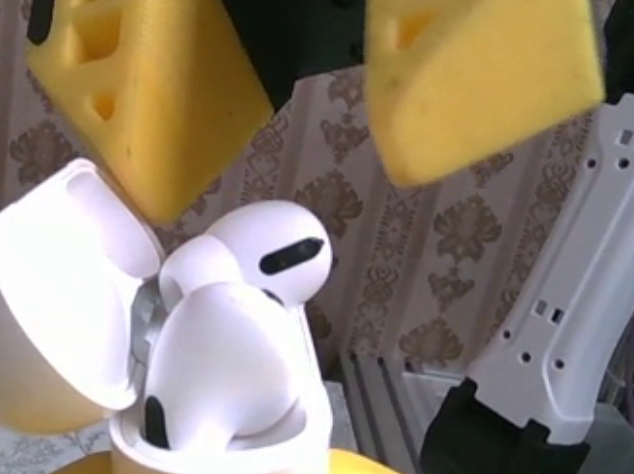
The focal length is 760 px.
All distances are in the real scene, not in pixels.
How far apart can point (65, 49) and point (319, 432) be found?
0.268 feet

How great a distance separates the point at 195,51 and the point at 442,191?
2.116 feet

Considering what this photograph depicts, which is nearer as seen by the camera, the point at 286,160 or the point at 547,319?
the point at 547,319

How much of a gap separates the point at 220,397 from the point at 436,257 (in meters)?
0.725

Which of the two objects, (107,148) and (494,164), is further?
(494,164)

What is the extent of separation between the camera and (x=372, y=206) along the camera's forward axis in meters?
0.762

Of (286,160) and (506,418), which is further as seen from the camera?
(286,160)

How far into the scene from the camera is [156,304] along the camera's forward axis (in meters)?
0.082

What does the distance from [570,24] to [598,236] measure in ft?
1.177

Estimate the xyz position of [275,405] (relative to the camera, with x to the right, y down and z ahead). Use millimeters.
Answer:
(-4, 16, 75)

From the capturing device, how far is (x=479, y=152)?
0.106 m

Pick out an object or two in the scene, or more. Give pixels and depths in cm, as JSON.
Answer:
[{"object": "wireless bluetooth earbuds", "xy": [226, 362], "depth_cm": 7.4}]

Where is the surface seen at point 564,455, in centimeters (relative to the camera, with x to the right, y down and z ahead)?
(13.9, 12.4, 45.7)

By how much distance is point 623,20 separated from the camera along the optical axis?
444 mm

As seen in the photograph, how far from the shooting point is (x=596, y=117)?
0.452m

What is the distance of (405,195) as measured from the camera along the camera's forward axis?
0.761 meters

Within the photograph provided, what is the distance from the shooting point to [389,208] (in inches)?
30.09

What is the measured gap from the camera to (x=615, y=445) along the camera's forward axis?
77.3 centimetres
